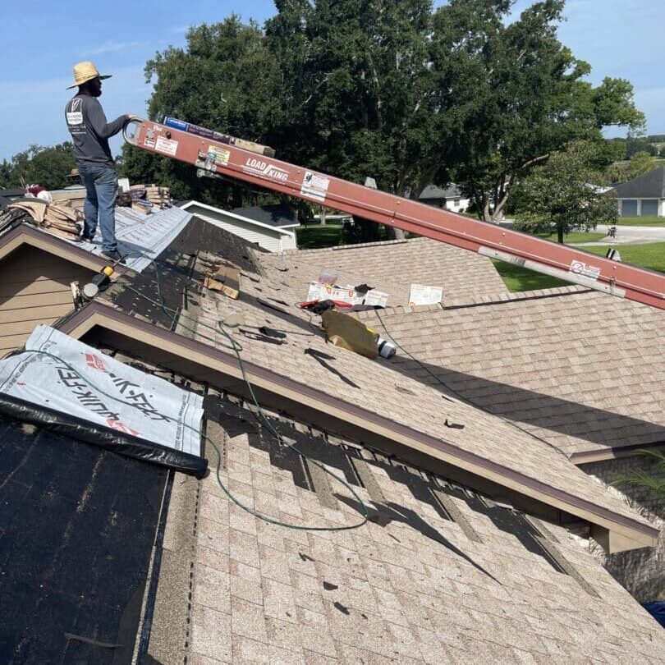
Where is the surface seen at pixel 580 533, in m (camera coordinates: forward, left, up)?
(8.12, -3.06, -2.47)

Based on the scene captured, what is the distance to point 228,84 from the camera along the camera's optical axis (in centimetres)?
4731

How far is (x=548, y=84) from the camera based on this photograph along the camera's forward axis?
42.6m

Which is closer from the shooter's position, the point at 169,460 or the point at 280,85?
the point at 169,460

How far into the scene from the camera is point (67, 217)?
8344 mm

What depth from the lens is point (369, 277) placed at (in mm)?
19891

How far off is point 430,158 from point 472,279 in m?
26.4

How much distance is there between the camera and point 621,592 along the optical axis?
6898mm

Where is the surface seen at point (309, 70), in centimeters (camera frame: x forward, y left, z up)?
(4044, 138, 1607)

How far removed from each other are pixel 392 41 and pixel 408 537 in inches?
1508

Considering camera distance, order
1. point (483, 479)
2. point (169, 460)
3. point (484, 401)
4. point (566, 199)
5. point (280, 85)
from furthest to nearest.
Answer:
point (280, 85), point (566, 199), point (484, 401), point (483, 479), point (169, 460)

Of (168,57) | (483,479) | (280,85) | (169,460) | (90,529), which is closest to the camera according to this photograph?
(90,529)

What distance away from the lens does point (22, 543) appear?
3.67 metres

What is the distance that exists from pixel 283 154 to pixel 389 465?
132 feet

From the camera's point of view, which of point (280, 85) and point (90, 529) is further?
point (280, 85)

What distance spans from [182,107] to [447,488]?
4385 cm

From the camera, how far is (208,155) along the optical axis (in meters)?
9.02

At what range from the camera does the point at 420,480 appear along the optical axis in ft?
24.1

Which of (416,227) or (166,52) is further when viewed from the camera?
(166,52)

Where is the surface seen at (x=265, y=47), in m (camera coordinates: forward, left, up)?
(51.94, 5.26, 22.45)

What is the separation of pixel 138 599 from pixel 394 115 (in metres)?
40.2

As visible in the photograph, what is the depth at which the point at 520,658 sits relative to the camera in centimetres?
475

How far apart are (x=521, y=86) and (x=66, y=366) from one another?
41.3 metres
